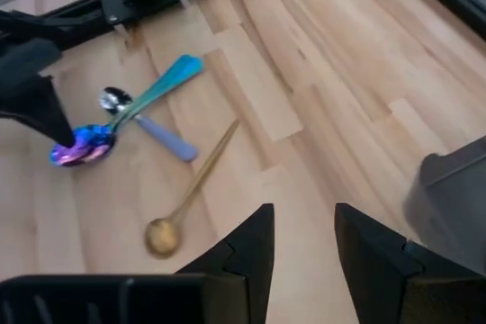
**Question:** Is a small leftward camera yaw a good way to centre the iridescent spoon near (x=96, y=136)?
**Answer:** yes

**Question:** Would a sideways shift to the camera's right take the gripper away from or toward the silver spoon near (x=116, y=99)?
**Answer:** away from

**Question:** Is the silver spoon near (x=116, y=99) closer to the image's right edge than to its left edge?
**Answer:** no

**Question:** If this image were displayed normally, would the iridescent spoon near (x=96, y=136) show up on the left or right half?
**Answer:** left

